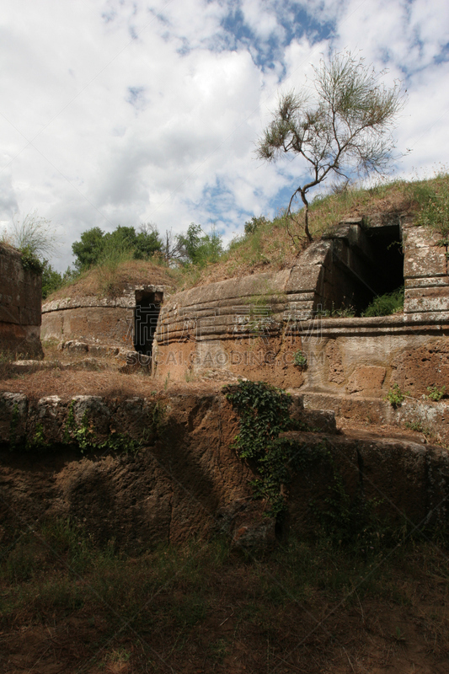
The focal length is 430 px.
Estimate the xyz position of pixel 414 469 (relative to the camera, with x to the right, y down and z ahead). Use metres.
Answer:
(1.68, 1.17, 3.81)

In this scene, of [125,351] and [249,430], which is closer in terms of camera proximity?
[249,430]

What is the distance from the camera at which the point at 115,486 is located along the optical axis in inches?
138

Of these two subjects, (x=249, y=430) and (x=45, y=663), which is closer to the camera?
(x=45, y=663)

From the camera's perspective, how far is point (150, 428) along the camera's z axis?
11.9 ft

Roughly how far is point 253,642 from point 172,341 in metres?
6.00

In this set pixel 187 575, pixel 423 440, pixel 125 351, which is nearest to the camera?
pixel 187 575

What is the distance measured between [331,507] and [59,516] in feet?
7.34

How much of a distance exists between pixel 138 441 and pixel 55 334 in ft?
31.4

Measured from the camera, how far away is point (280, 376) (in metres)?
6.20

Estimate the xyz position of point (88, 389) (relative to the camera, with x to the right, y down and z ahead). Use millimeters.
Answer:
(-1199, 463, 3779)

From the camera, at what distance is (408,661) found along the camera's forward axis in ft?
8.32

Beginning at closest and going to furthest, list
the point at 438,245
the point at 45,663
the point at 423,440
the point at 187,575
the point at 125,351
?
the point at 45,663, the point at 187,575, the point at 423,440, the point at 438,245, the point at 125,351

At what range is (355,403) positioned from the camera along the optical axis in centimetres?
557

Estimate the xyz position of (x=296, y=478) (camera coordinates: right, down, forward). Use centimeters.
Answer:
(61, 121, 368)

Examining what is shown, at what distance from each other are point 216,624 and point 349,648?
81cm

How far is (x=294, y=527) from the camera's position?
11.9 feet

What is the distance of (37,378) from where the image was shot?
407 centimetres

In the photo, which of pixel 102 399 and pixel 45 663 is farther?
pixel 102 399

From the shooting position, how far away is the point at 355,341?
5.82m

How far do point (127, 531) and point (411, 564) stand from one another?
2.25 meters

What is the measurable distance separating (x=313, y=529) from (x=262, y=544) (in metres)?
0.47

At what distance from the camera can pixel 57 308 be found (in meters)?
12.4
